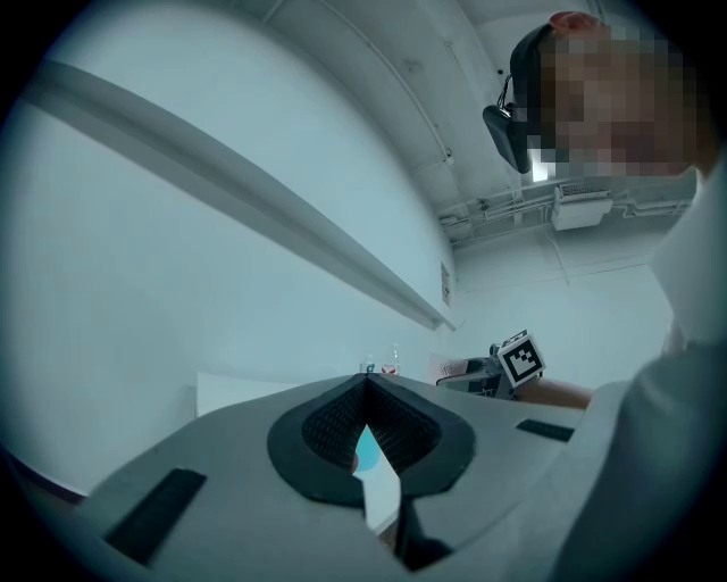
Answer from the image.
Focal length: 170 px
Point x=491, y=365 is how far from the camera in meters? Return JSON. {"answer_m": 0.25}
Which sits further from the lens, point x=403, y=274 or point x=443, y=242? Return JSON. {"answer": "point x=443, y=242"}
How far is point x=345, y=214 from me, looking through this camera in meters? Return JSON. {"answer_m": 0.86}
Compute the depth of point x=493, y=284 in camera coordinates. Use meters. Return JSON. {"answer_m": 2.35}
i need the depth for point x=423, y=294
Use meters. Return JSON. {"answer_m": 1.52}
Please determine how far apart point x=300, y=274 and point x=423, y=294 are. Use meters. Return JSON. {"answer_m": 1.13}
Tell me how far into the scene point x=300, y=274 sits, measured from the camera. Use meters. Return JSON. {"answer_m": 0.79}
